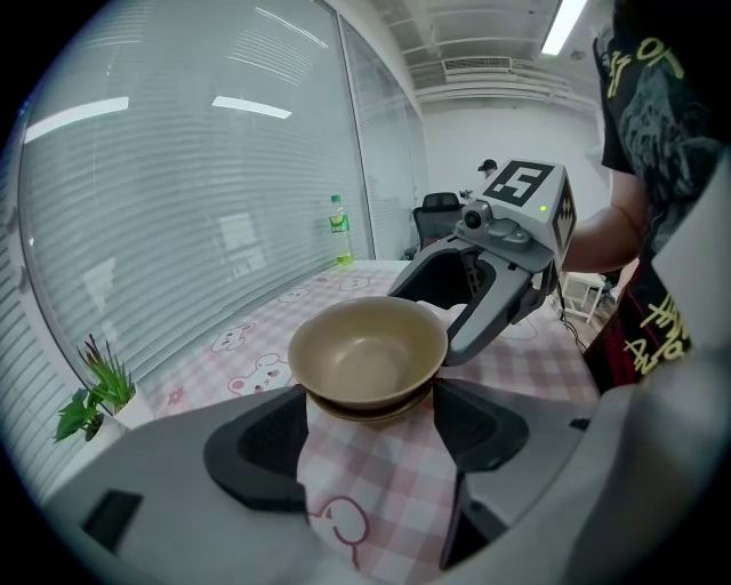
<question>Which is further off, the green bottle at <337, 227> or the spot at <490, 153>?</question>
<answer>That's the spot at <490, 153>.</answer>
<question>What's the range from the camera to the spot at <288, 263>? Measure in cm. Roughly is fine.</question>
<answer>I'd estimate 49 cm.</answer>
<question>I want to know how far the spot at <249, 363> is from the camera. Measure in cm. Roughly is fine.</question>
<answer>Somewhere near 21 cm.</answer>
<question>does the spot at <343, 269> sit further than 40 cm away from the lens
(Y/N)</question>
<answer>Y.</answer>
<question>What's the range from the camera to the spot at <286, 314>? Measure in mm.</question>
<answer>About 336 mm.</answer>
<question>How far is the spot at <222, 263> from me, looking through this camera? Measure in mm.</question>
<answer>About 322 mm from the camera.</answer>
